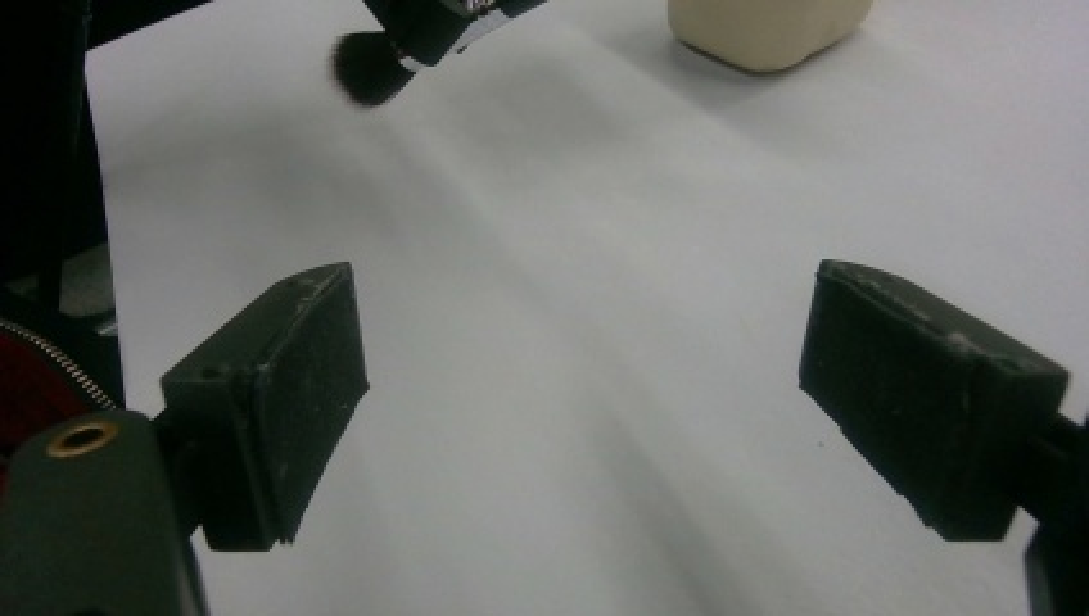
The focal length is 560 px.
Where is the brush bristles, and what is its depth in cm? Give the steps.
Pixel: (365, 68)
Edges: (345, 37), (389, 97)
Span in the image = √((389 − 345)² + (97 − 37)²) = 74 px
Actual span ≈ 2.6 cm
Depth = focal length × actual span ÷ span in the image = 560 × 2.6 ÷ 74 = 19.7 cm
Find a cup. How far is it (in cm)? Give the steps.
Pixel: (764, 29)
Edges: (676, 37), (846, 37)
Span in the image = 846 − 676 = 170 px
Actual span ≈ 8.1 cm
Depth = focal length × actual span ÷ span in the image = 560 × 8.1 ÷ 170 = 26.7 cm
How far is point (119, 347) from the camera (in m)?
0.232
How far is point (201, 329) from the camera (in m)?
0.228
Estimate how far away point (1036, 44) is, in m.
0.254
